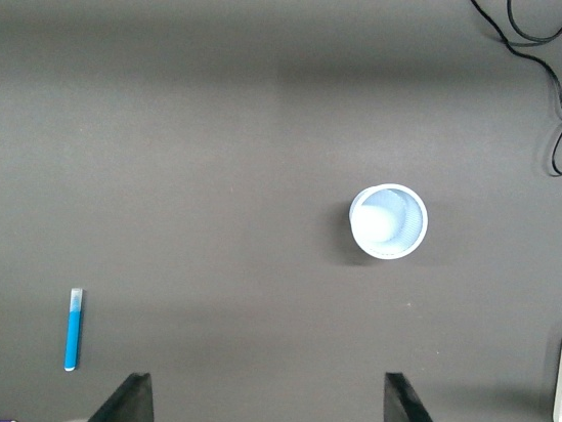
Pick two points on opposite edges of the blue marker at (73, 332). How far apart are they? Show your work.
Real size ≈ 13.5 cm
Edges: (69, 371), (78, 287)
Size in pixels = √((78 − 69)² + (371 − 287)²) = 84 px
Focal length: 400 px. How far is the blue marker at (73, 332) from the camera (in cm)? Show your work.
Distance = focal length × real size / size in pixels = 400 × 13.5 / 84 = 64.3 cm
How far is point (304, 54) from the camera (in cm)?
54.8
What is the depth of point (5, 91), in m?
0.58
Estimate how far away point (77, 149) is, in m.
0.59
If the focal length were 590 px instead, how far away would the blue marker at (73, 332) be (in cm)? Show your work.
Distance = focal length × real size / size in pixels = 590 × 13.5 / 84 = 94.8 cm
